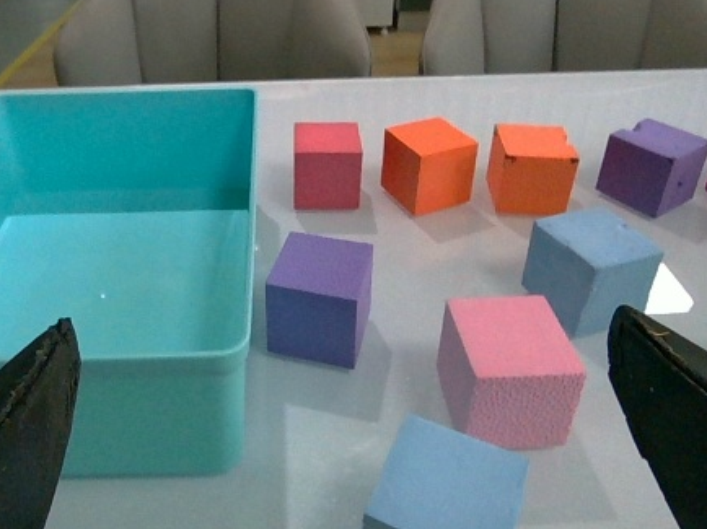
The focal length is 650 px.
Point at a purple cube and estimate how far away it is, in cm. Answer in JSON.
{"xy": [652, 163], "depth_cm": 54.9}
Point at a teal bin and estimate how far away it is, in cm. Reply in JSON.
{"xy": [98, 209], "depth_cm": 59.8}
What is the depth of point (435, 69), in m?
0.956
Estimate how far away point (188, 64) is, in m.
1.054
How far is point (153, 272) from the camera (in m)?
0.520
